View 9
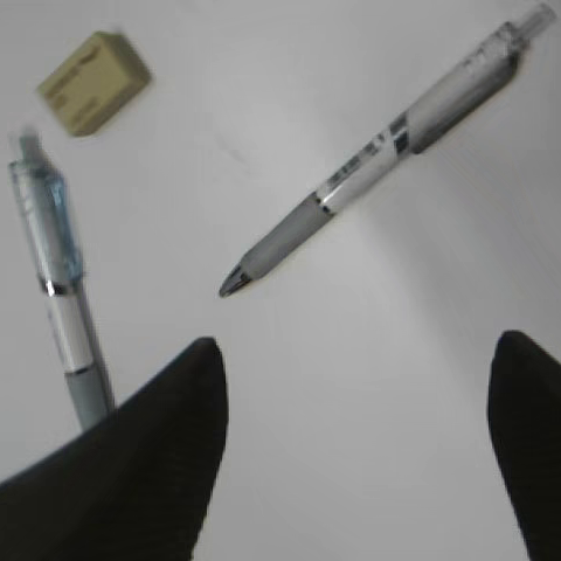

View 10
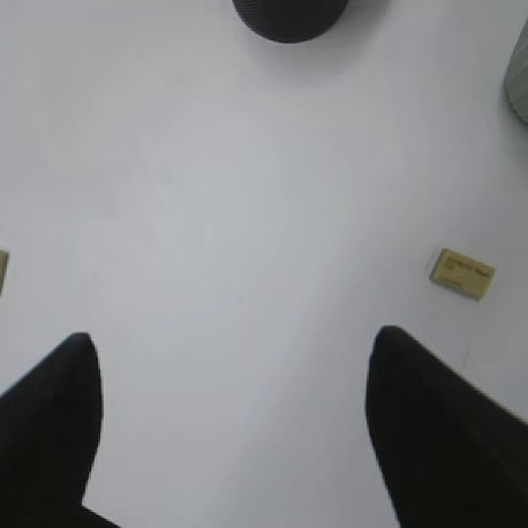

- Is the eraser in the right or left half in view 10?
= right
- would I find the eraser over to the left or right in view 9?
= left
